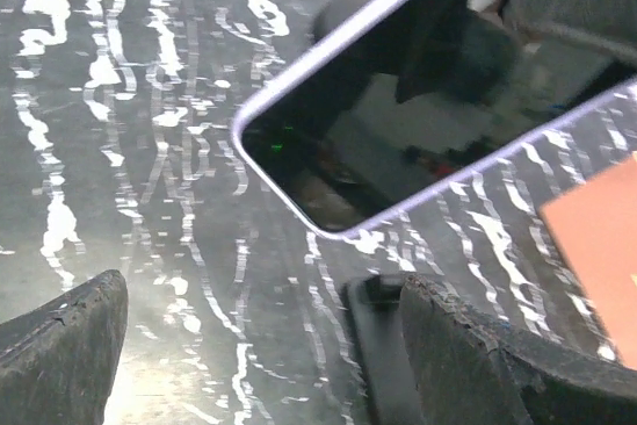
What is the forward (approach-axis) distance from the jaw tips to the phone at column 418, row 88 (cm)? About 7.3 centimetres.
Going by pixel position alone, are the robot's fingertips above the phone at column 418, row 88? No.
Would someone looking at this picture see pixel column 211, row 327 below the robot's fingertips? Yes.
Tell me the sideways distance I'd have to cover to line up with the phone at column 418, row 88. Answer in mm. 56 millimetres to the right.
